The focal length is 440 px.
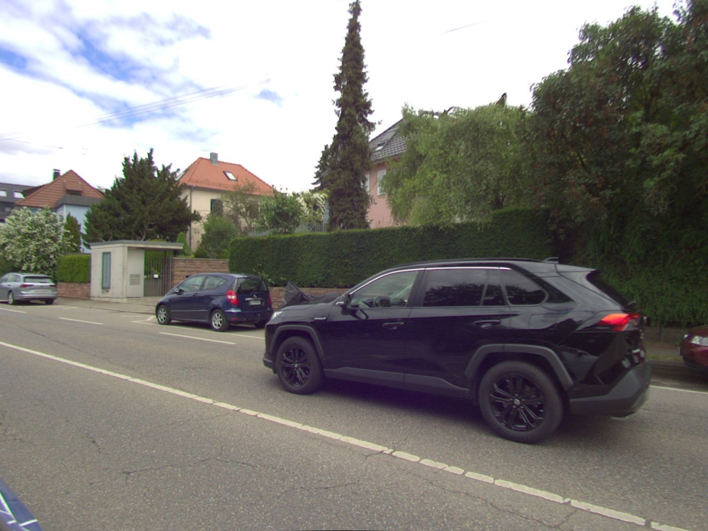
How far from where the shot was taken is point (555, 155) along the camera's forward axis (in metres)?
9.22

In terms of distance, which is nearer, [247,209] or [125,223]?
[125,223]

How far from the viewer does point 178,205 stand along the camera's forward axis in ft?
103

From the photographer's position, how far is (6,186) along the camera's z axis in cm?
5781

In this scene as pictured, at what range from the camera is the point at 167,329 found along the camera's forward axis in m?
12.4

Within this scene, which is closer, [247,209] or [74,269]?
[74,269]

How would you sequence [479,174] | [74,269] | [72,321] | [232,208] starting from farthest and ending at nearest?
[232,208] → [74,269] → [72,321] → [479,174]

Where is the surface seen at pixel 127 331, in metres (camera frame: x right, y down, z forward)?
(-6.02, 1.71, 11.60)

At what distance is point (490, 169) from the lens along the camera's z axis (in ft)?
38.5

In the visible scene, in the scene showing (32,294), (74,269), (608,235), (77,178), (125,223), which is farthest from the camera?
(77,178)

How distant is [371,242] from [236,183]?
23.8 meters

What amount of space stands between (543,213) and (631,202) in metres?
1.74

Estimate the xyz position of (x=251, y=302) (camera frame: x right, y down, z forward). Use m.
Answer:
(-2.81, 0.98, 12.02)

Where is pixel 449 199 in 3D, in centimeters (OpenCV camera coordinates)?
(254, -170, 1182)

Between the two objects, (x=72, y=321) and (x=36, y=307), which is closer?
(x=72, y=321)

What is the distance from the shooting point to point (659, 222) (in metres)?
9.21

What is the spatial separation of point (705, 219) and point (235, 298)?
10.9 m

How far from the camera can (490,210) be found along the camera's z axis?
38.9 ft

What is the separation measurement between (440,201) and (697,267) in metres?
5.68

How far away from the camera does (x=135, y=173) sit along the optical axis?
100 ft

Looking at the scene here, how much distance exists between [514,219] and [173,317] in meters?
9.81

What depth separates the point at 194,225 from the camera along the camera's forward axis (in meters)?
35.9

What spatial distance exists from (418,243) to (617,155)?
5.13 meters
